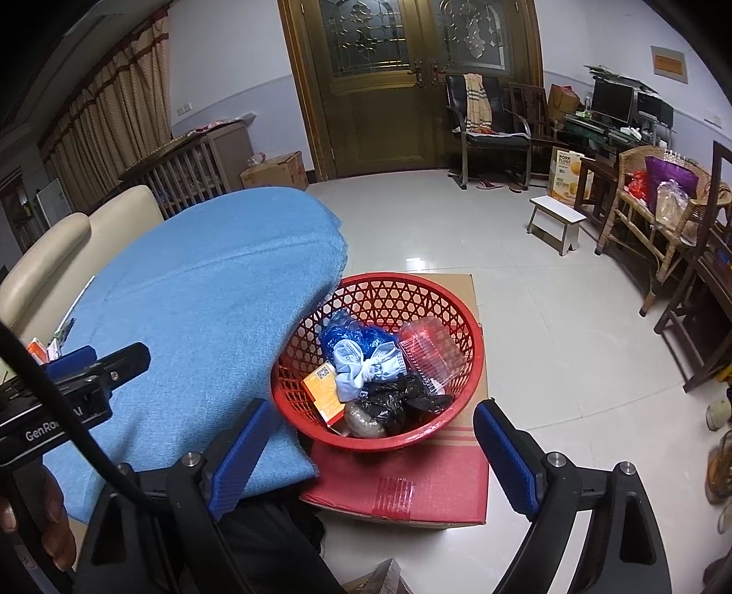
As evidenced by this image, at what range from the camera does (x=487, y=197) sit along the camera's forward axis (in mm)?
1777

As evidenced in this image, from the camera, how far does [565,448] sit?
62.7 centimetres

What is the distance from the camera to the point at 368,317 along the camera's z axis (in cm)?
41.6

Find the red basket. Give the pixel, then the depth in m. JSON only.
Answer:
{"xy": [418, 435], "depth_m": 0.226}

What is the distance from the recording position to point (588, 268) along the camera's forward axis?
1.139 m

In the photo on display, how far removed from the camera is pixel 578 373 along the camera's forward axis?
2.564 feet

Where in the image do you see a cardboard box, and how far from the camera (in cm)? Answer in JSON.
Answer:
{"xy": [412, 494], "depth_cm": 30.0}

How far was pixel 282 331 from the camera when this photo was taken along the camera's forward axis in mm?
274

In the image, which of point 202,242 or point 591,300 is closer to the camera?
point 202,242

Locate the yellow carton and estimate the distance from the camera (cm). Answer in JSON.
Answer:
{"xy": [566, 176], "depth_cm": 147.7}

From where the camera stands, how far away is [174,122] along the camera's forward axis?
176.8cm

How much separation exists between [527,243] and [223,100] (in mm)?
2766

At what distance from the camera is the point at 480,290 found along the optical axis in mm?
1143

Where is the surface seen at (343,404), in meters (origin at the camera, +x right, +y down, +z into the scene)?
(-0.029, 0.095, 0.308)

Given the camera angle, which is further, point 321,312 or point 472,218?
point 472,218

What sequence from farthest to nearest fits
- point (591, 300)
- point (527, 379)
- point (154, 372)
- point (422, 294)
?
point (591, 300) > point (527, 379) > point (422, 294) > point (154, 372)

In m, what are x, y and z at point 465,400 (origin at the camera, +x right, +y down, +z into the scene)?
(0.090, 0.075, 0.245)

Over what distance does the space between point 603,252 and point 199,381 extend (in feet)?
6.260

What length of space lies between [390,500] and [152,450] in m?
0.278

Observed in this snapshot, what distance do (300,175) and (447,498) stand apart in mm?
2556
